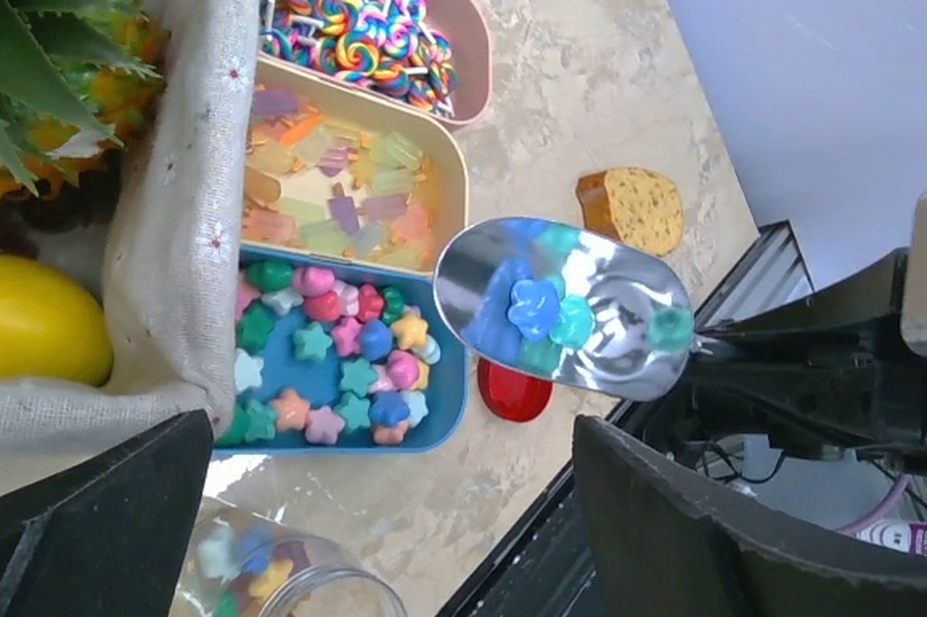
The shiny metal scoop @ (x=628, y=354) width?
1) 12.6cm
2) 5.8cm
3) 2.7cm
2)

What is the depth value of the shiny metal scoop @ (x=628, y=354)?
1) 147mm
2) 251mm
2)

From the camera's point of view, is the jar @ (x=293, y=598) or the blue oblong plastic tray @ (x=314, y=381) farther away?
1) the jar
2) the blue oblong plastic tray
2)

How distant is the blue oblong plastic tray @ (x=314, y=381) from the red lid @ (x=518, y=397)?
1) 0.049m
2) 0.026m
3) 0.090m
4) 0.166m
4)

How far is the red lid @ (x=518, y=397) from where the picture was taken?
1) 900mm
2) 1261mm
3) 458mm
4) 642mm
3)

